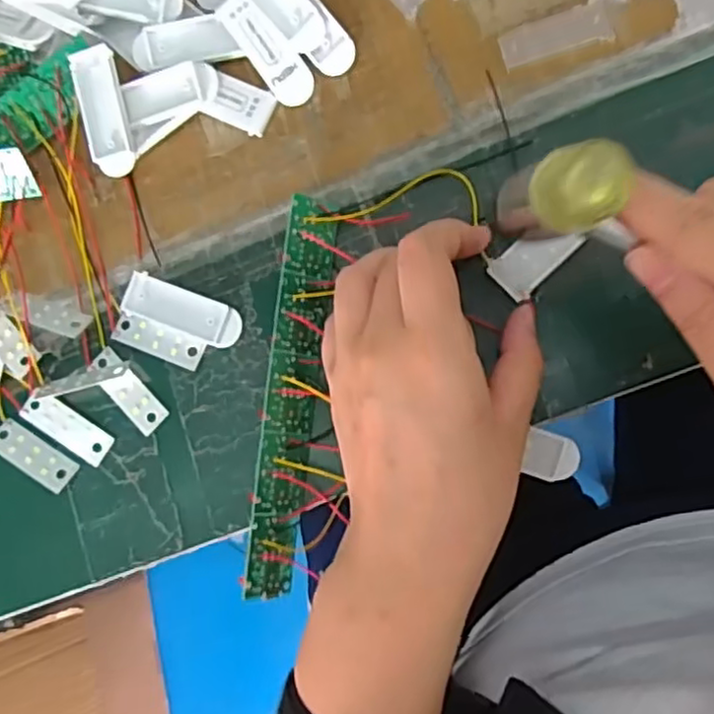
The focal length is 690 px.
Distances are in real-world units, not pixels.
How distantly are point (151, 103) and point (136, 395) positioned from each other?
0.139m

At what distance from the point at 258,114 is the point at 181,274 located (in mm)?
84

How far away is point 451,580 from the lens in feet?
0.785

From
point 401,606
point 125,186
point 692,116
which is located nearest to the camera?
point 401,606

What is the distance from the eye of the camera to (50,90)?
325 mm

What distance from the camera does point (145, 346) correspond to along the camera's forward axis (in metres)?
0.328

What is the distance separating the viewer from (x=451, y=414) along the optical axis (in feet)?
0.790

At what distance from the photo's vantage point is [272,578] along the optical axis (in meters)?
0.297

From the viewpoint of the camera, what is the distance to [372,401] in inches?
9.92

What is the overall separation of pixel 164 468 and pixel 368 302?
0.132 metres

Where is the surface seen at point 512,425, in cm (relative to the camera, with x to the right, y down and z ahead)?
(5.9, 2.6, 26.1)

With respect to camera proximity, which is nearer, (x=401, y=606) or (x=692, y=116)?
(x=401, y=606)

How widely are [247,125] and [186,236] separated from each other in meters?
0.060

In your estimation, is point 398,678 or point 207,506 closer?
point 398,678

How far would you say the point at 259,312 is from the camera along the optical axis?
323 mm

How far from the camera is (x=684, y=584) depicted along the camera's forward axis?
12.73 inches

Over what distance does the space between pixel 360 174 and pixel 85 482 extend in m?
0.197

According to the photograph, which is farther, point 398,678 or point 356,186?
point 356,186

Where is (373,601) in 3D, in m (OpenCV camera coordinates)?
(0.006, 0.086, 0.240)

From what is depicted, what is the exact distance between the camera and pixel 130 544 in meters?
0.323

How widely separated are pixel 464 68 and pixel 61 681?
0.795 metres

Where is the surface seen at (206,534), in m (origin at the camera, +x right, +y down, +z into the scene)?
(-0.070, 0.082, 0.318)

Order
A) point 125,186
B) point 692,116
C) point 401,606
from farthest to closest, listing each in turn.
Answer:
point 125,186
point 692,116
point 401,606
